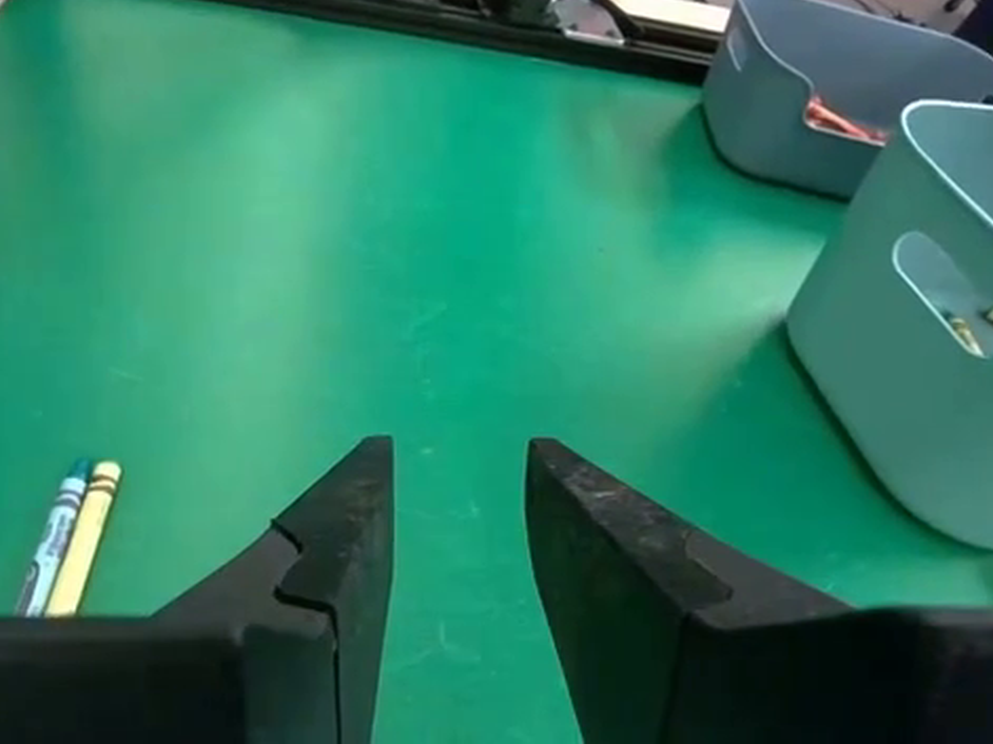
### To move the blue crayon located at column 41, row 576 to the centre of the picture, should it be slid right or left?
right

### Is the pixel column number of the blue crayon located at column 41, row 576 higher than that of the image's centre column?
no

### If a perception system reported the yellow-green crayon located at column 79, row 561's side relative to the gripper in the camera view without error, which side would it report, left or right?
left

